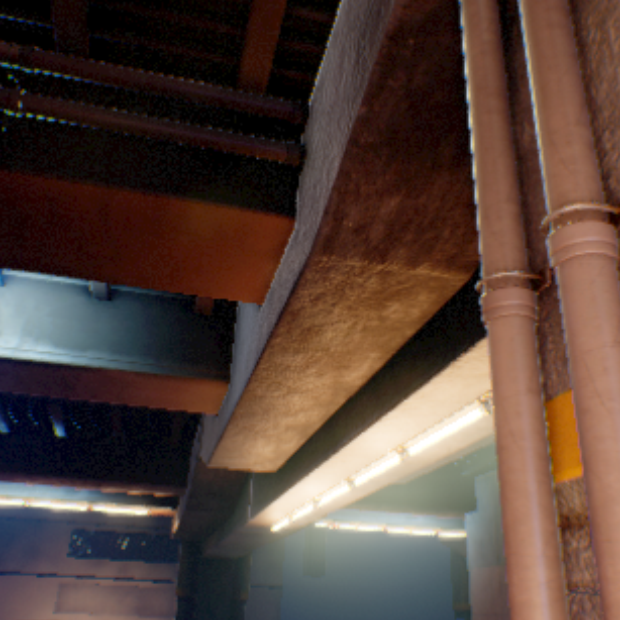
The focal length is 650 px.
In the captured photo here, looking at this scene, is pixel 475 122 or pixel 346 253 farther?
pixel 346 253

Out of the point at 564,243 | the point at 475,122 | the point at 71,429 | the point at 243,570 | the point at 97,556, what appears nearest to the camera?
the point at 564,243

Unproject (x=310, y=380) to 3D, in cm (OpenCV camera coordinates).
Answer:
(0, 92, 842)

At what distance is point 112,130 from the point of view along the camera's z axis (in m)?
6.11

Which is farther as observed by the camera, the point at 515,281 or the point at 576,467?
the point at 515,281

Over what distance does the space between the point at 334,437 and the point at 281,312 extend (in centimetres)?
356

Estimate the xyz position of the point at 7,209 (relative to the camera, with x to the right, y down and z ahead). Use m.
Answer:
(-3.07, -1.02, 6.56)

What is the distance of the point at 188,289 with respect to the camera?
26.4ft

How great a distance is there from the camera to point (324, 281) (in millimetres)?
5892

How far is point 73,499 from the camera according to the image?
25225 millimetres

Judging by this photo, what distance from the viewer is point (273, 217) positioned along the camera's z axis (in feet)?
21.3

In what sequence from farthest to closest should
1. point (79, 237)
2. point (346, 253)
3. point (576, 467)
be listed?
point (79, 237) > point (346, 253) > point (576, 467)

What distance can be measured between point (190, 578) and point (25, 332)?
21986mm

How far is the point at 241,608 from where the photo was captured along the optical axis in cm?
2943

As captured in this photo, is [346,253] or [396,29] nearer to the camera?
[396,29]

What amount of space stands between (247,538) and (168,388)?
434 inches

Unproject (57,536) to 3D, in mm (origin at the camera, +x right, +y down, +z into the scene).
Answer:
(-15143, 13563, 38926)

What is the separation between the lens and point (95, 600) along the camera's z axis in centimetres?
3829

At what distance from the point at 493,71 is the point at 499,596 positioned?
2113 cm

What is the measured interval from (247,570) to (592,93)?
30.6 meters

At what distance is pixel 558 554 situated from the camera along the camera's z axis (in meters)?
2.34

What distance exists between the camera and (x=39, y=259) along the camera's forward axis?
7.51 m

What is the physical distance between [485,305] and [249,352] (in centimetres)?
633
